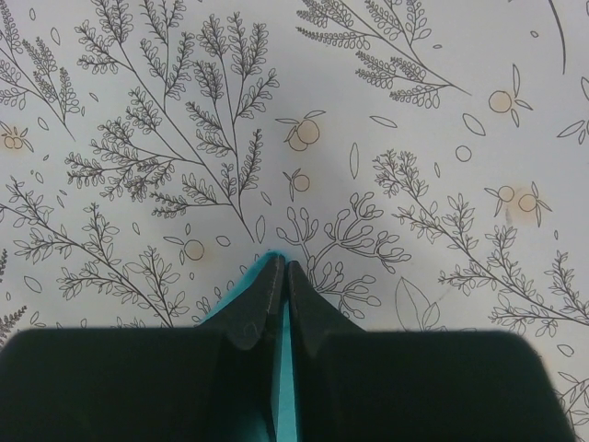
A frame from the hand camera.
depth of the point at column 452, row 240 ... 5.7 in
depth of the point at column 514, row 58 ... 5.2 in
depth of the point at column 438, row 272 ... 5.8 in
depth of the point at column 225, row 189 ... 6.0 in
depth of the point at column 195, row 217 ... 6.1 in
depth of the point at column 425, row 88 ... 5.4 in
